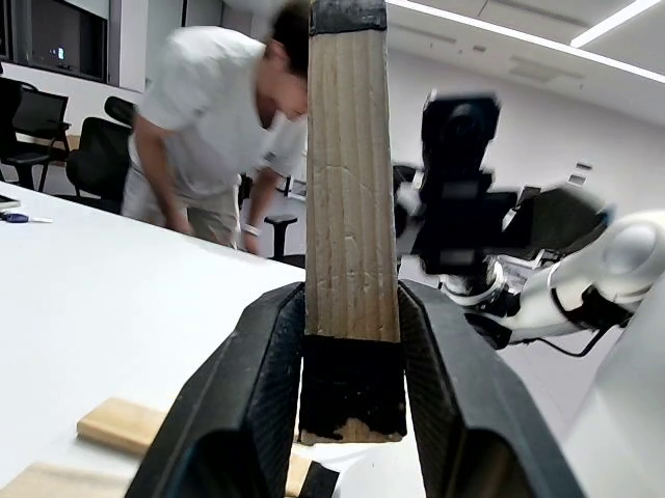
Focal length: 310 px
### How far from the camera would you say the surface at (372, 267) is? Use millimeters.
Around 94 mm.

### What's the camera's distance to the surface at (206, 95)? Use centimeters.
It's roughly 80.2 cm from the lens.

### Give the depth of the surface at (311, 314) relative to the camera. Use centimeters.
Somewhere near 9.3 cm.

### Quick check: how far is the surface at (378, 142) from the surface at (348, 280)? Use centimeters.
Estimated: 4.6 cm.

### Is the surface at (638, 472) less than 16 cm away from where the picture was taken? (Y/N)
N.

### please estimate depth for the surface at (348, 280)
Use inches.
The surface at (348, 280) sits about 3.7 in away.

